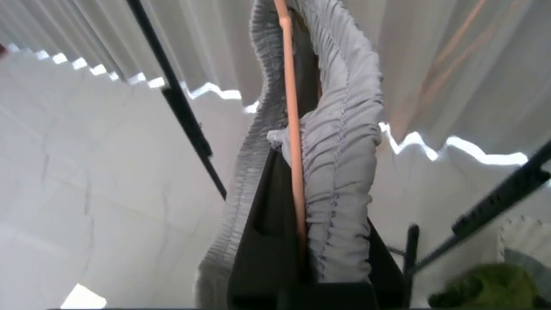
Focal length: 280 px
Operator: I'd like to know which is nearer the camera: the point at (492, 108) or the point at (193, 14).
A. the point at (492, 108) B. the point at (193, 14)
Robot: A
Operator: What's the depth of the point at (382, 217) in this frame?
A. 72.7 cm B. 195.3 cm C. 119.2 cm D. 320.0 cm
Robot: C
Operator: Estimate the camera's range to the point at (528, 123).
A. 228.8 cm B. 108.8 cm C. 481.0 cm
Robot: B
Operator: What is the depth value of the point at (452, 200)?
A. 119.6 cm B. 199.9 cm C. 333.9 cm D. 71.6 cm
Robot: A
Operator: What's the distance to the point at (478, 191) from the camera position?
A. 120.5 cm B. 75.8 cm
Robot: A
